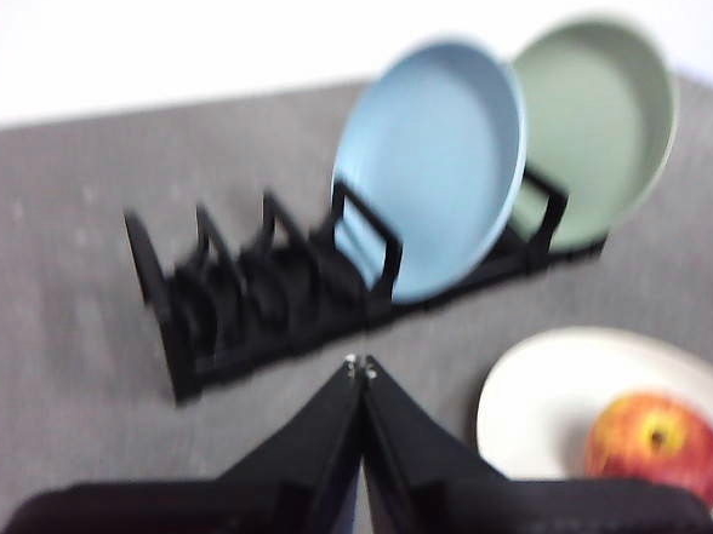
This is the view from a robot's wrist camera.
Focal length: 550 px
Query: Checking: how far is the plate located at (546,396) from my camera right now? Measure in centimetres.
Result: 38.5 cm
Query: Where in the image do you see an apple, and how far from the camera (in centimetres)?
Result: (657,448), 29.4 cm
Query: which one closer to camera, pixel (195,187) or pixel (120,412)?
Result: pixel (120,412)
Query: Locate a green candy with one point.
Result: not in this picture
